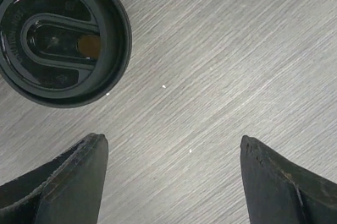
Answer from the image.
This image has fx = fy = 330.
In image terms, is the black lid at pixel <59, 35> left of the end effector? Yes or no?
yes
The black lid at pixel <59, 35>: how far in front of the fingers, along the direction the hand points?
8 cm
